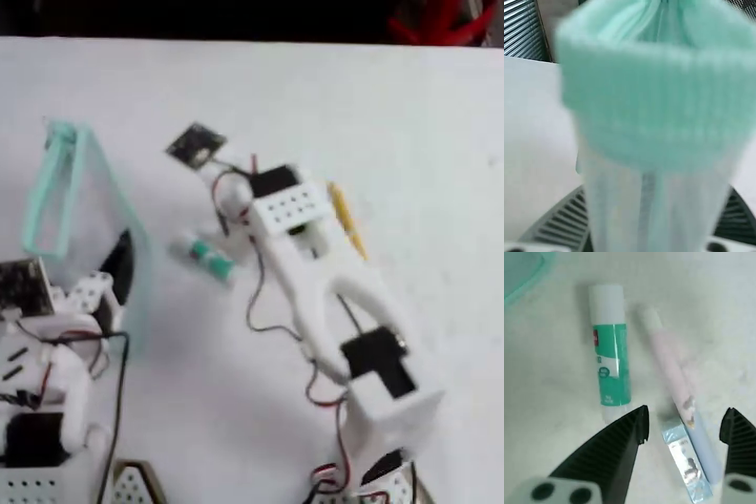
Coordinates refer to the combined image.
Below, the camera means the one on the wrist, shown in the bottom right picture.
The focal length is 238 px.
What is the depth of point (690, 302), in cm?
15.9
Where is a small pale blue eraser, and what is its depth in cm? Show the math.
Position in the image: (687, 464)
Endpoints: (675, 464), (696, 455)
Apparent span = sqrt((696 - 675)**2 + (464 - 455)**2) = 23 px
True span ~ 1.6 cm
Depth = focal length * true span / apparent span = 238 * 1.6 / 23 = 16.6 cm
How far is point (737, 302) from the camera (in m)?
0.162
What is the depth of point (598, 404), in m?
0.169
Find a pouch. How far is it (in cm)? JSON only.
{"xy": [510, 275], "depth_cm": 14.5}
